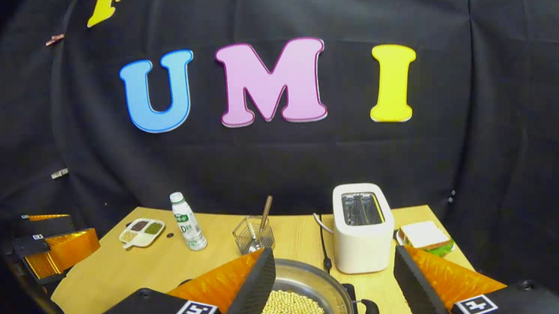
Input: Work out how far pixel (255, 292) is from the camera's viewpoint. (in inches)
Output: 4.1in
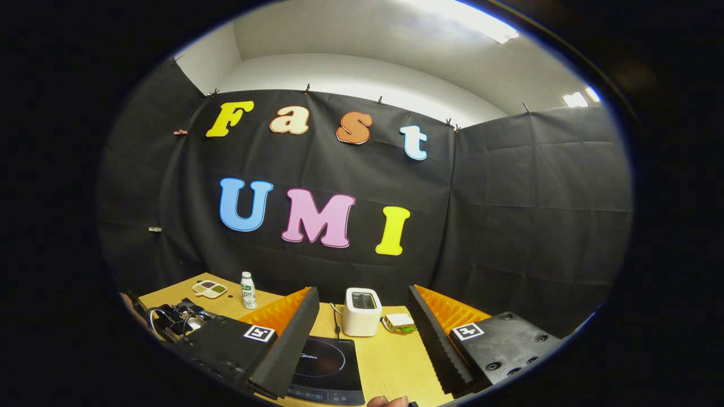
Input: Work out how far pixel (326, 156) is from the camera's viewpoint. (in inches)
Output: 40.7in
